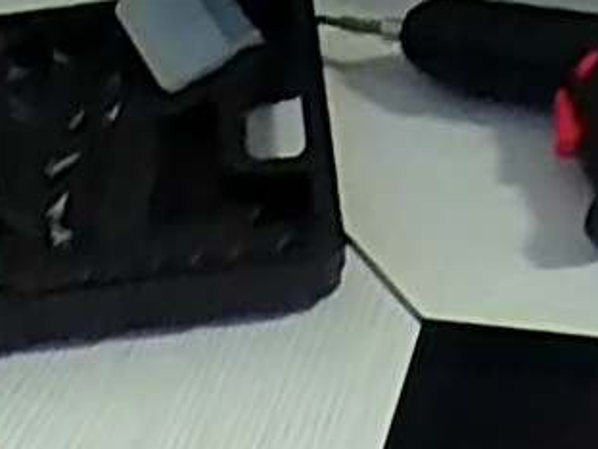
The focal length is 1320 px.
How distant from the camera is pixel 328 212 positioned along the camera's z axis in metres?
0.52

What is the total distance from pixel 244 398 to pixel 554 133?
17.5cm

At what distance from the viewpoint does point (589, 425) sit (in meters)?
0.54

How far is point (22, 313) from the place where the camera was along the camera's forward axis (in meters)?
0.51

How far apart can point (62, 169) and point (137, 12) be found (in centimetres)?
8.8

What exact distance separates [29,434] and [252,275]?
0.10 metres

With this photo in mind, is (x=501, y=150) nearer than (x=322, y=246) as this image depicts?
No

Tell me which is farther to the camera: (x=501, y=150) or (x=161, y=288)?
(x=501, y=150)

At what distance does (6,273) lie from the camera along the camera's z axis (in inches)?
21.09

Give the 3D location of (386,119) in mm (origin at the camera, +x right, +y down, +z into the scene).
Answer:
(40, -47, 602)

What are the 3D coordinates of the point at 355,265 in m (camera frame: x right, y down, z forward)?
(0.022, 0.016, 0.521)

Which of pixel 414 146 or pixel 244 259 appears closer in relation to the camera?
pixel 244 259

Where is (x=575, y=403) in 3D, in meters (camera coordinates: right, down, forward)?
(0.113, 0.073, 0.533)

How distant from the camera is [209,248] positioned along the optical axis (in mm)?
524

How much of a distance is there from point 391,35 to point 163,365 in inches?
8.26

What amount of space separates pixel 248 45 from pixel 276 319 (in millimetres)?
156

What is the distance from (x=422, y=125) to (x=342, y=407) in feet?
0.53

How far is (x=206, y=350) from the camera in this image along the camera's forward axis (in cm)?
51.1

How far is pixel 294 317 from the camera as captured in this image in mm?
514

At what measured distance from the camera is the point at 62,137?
0.61 meters

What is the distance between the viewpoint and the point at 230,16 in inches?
25.22
